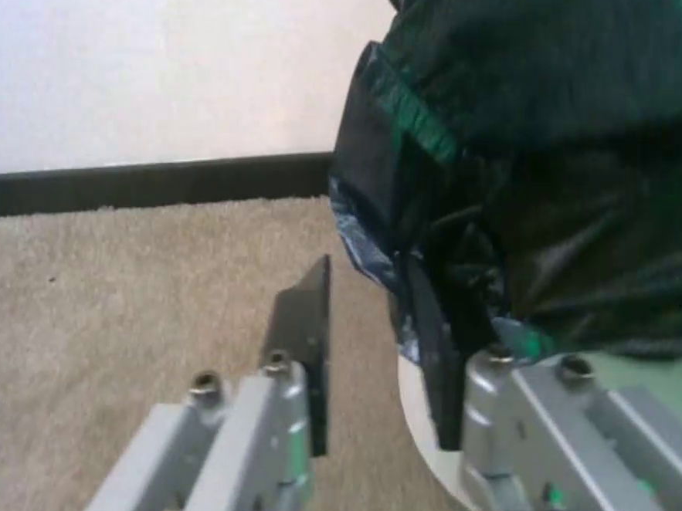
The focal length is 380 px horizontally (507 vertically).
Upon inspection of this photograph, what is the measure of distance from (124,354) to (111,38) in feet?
0.917

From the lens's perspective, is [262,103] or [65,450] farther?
[262,103]

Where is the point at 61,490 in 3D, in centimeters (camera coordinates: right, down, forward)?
(-25.1, 15.8, 33.4)

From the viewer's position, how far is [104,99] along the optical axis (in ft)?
1.574

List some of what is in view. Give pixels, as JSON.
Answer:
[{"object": "crumpled black film", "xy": [526, 203]}]

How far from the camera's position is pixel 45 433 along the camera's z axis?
36.3cm

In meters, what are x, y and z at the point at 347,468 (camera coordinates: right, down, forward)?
(0.006, 0.149, 0.349)

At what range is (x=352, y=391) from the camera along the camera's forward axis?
0.399 m

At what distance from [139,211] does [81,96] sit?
13.2 centimetres

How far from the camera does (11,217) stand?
0.539m

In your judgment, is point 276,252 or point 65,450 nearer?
point 65,450

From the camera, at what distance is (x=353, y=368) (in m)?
0.415

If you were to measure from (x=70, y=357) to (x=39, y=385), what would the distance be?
0.033m

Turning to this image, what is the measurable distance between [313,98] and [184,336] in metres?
0.277

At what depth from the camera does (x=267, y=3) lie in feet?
1.425

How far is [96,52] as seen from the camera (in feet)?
1.472

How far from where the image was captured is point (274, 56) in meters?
0.467
